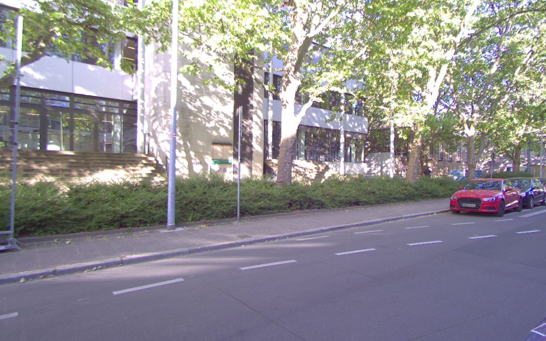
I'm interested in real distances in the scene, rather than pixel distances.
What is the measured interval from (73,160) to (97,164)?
94 centimetres

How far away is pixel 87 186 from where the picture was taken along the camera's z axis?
820 cm

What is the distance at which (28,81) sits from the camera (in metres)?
16.8

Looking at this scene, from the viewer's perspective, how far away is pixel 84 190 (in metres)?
8.18

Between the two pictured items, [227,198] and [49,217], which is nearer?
[49,217]

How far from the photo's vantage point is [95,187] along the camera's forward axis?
8.30 metres

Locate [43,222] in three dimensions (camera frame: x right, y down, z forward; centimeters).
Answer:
(-468, 102, 673)

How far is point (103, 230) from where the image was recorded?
7.32 meters

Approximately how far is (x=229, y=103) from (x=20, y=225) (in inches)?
513

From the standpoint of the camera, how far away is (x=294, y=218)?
9.92 metres

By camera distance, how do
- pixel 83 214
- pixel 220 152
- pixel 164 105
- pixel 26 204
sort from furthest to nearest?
pixel 220 152, pixel 164 105, pixel 83 214, pixel 26 204

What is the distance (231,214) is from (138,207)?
8.36 ft

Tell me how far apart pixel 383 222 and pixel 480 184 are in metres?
6.76

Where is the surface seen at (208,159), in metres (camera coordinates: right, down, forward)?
(-3.51, -0.57, 17.70)

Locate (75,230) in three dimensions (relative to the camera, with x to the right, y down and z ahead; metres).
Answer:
(-4.31, 1.27, 7.15)

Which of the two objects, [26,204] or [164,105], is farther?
[164,105]

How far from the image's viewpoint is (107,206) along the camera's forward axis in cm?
761

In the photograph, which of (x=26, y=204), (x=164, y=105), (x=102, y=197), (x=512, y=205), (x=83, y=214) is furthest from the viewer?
(x=164, y=105)

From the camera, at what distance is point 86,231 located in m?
7.18

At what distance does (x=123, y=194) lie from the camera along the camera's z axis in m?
8.53

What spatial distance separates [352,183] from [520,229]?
710cm

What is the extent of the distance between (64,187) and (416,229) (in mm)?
9248

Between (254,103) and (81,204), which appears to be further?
(254,103)
